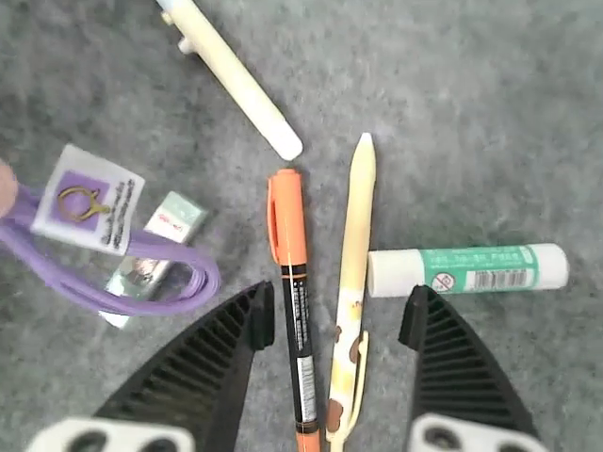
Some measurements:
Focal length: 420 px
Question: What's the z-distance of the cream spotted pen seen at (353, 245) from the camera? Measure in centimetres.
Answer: 18.5 centimetres

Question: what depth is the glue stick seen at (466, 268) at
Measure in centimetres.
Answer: 17.7 centimetres

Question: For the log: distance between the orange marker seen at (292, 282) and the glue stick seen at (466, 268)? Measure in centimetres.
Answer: 7.4 centimetres

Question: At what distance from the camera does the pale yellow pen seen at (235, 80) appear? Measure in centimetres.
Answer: 18.5 centimetres

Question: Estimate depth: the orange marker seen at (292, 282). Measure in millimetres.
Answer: 184 millimetres

